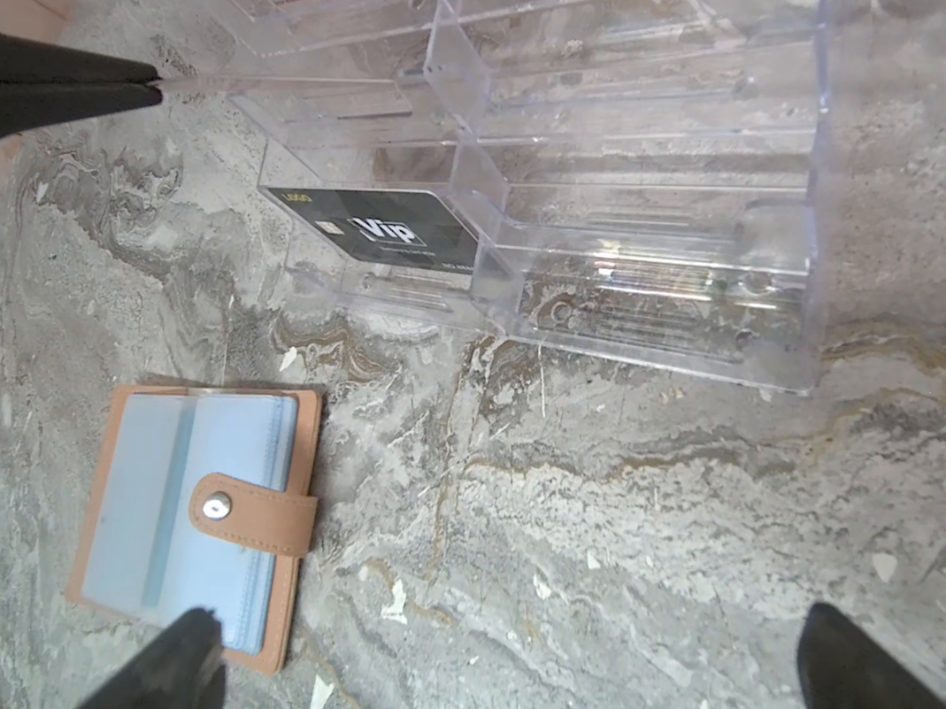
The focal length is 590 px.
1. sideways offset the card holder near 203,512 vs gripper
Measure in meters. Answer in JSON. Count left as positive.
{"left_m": 0.119}
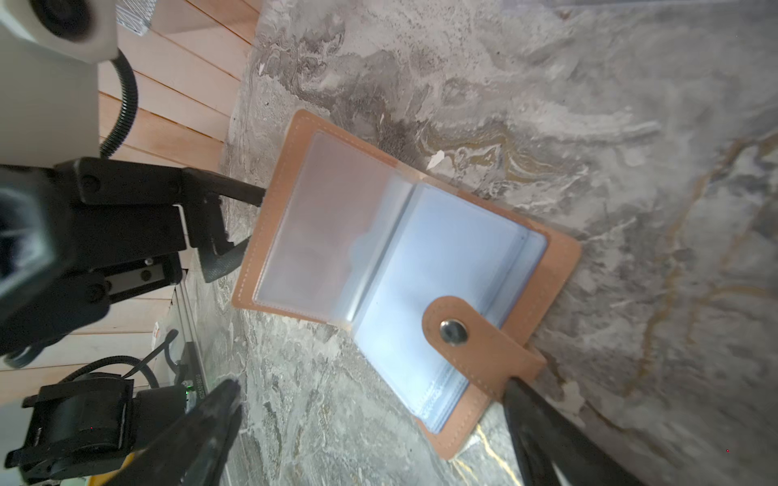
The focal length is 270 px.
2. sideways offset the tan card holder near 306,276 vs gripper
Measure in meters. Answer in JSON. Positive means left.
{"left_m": 0.036}
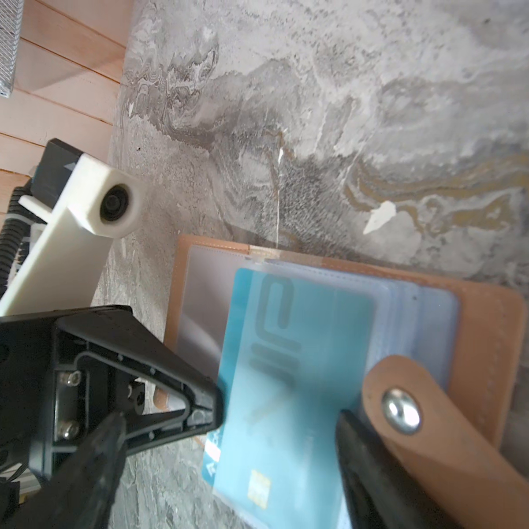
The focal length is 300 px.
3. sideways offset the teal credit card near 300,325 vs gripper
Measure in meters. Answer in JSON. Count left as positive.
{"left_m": -0.024}
